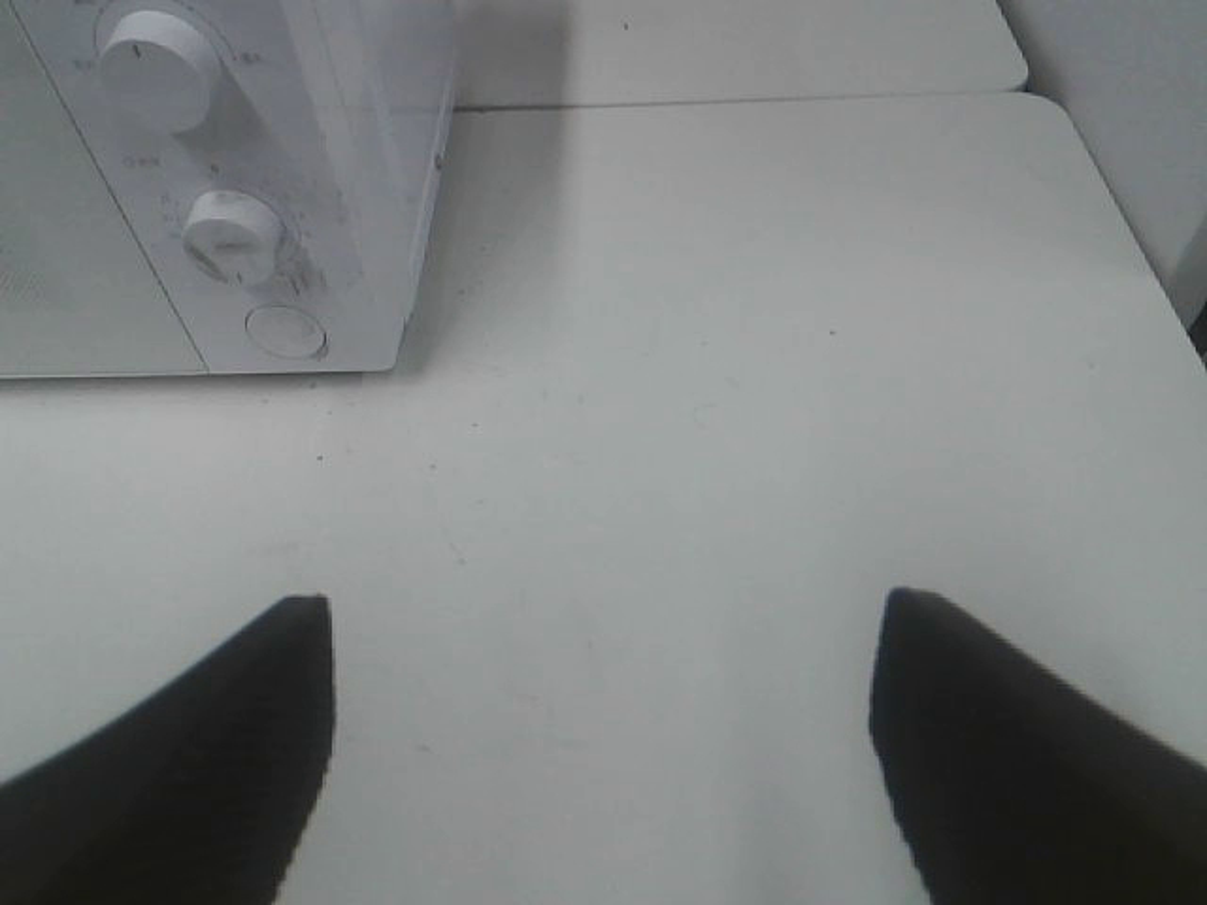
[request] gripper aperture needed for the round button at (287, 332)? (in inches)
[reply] ~1.4 in
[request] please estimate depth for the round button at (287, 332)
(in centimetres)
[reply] ~44.4 cm
